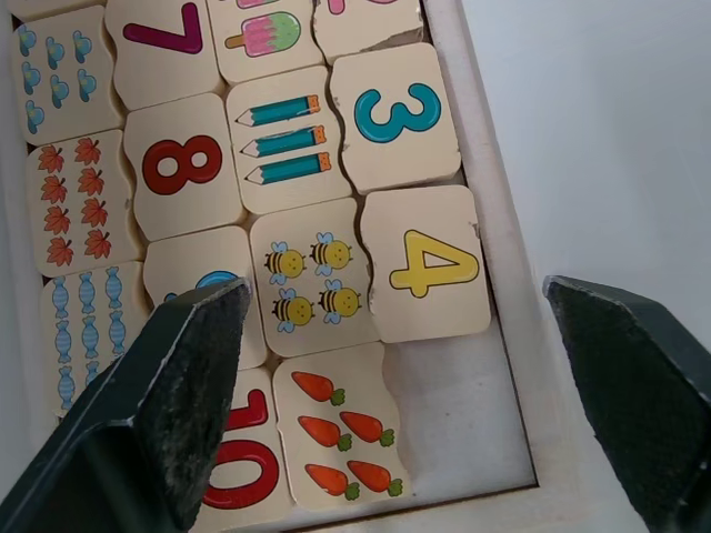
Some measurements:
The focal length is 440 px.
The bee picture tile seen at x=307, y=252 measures 3 cm across.
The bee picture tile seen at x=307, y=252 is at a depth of 11 cm.
